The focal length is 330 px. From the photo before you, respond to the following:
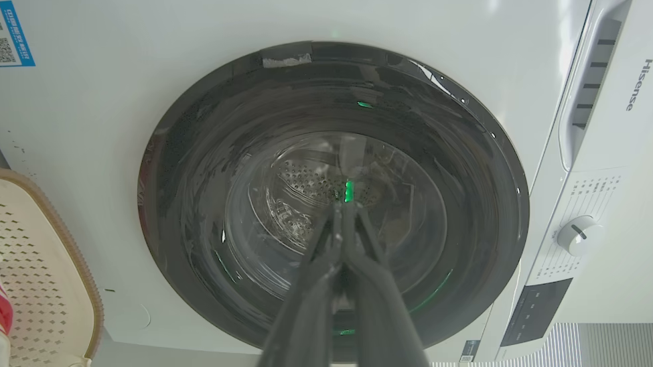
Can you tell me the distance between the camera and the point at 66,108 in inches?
16.80

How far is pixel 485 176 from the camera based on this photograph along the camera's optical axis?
38.0 cm

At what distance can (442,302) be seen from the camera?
481mm

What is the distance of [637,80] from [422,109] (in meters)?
0.25

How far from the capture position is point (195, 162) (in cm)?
41.0

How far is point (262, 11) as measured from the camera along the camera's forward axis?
34.1cm

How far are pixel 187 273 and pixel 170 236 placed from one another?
2.75 inches

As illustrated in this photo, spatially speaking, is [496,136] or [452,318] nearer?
[496,136]

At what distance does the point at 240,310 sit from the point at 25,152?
0.38 m

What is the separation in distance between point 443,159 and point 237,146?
0.25m

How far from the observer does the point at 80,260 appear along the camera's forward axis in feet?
1.50

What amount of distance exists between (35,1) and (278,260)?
0.44 m

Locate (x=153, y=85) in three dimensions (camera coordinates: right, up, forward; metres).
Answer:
(-0.200, 0.114, 0.394)

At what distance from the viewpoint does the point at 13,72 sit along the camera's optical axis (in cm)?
41.3

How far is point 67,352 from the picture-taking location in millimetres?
469

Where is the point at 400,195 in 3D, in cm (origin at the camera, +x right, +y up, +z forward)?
(10.4, -1.7, 45.7)

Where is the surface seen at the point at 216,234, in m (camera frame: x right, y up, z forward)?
(-0.156, -0.073, 0.478)

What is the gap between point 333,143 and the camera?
0.43m

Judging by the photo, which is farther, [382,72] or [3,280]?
[3,280]

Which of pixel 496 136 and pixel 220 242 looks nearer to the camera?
pixel 496 136

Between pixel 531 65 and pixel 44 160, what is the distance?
2.080ft
